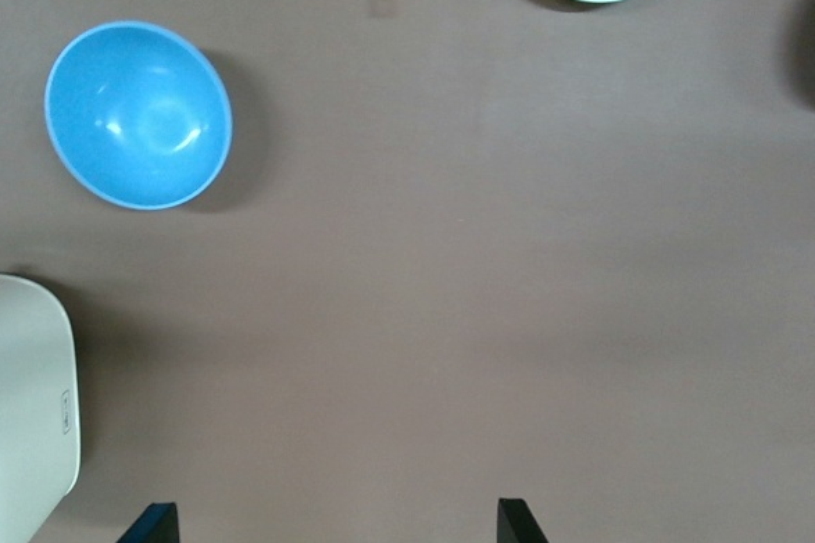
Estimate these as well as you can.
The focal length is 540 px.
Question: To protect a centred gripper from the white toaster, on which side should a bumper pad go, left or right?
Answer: left

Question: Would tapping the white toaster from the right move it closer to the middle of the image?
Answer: no

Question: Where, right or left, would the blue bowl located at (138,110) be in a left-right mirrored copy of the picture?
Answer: right

